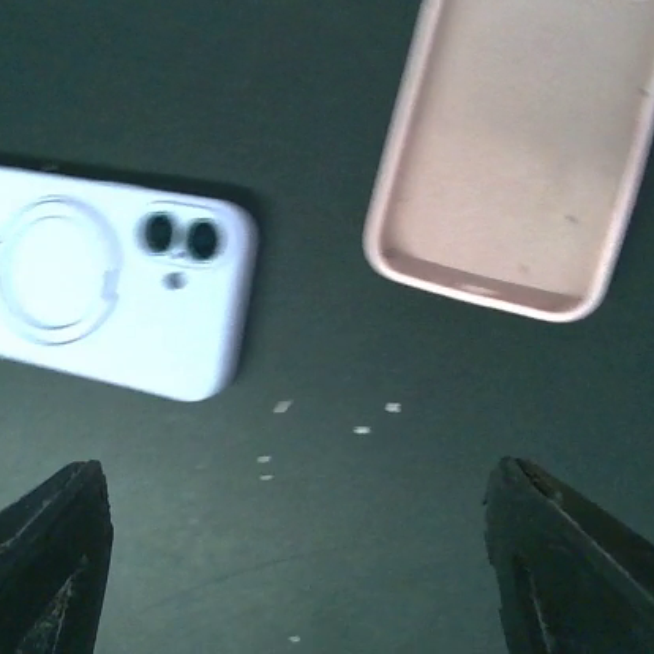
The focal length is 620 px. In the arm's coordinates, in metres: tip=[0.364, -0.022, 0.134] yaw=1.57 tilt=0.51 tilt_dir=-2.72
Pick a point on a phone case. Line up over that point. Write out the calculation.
Phone case: at (552, 18)
Going straight down, the gripper lands at: (378, 375)
Error right in the image ≈ 0.058 m
Error up in the image ≈ 0.118 m
Image right, in the arm's axes = (cos(yaw), sin(yaw)) = (cos(1.57), sin(1.57)) = (0.001, 1.000)
Image up, in the arm's axes = (-sin(yaw), cos(yaw)) = (-1.000, 0.001)
Move = error right × image right + error up × image up = 0.058 × (0.001, 1.000) + 0.118 × (-1.000, 0.001) = (-0.118, 0.058) m
New position = tip + move = (0.364, -0.022) + (-0.118, 0.058) = (0.246, 0.036) m
Distance to move = √((-0.118)² + 0.058²) = 0.131 m
Lined up before moving (within 0.02 m)? 0.131 ≥ 0.02, so no
